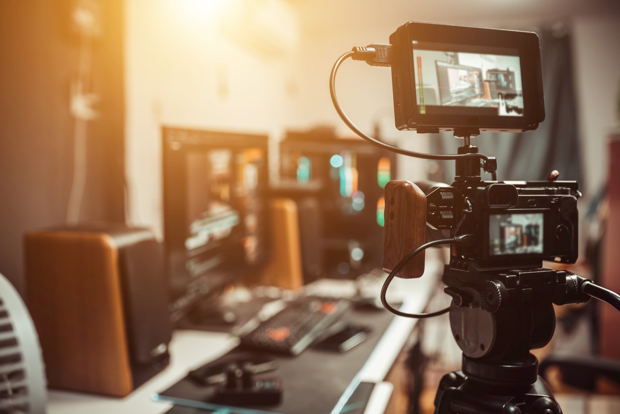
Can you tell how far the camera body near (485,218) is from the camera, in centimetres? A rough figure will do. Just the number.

67

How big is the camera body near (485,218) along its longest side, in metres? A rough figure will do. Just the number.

0.20

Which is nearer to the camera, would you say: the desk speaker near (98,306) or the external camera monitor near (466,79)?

external camera monitor

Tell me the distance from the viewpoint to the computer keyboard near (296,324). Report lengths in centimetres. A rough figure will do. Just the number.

116

